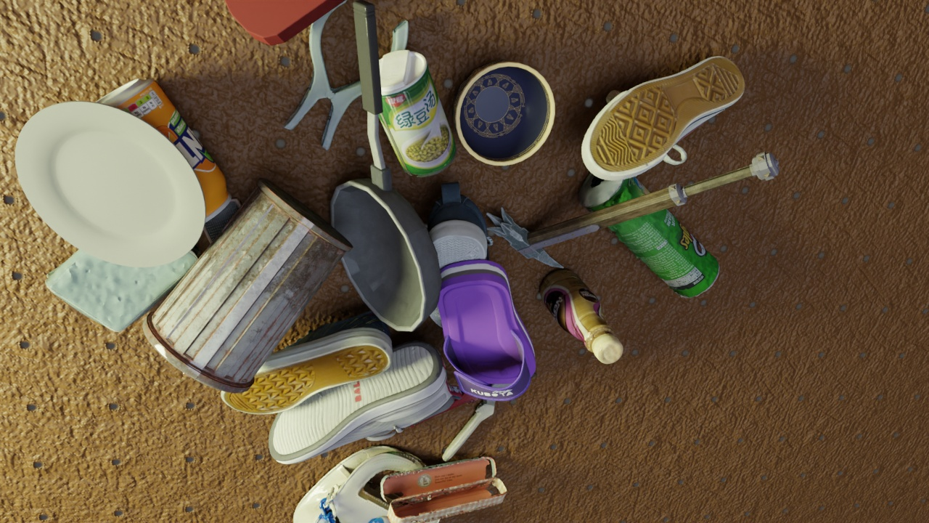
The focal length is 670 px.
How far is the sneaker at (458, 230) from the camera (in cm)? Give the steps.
Edges: (445, 183), (466, 260)
Actual span across the view: about 9.7 cm
Span in pixels = sqrt((466 - 445)^2 + (260 - 183)^2) = 80 px
Distance from the camera = focal length * actual span / span in pixels = 670 * 9.7 / 80 = 81.2 cm
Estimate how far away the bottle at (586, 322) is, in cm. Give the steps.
Edges: (545, 275), (620, 358)
Actual span across the view: about 14.1 cm
Span in pixels = sqrt((620 - 545)^2 + (358 - 275)^2) = 112 px
Distance from the camera = focal length * actual span / span in pixels = 670 * 14.1 / 112 = 84.3 cm
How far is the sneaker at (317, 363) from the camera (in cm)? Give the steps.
Edges: (222, 400), (388, 335)
Actual span across the view: about 21.9 cm
Span in pixels = sqrt((388 - 222)^2 + (400 - 335)^2) = 178 px
Distance from the camera = focal length * actual span / span in pixels = 670 * 21.9 / 178 = 82.4 cm
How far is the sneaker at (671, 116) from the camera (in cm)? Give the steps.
Edges: (581, 152), (744, 90)
Actual span across the view: about 20.6 cm
Span in pixels = sqrt((744 - 581)^2 + (152 - 90)^2) = 174 px
Distance from the camera = focal length * actual span / span in pixels = 670 * 20.6 / 174 = 79.3 cm
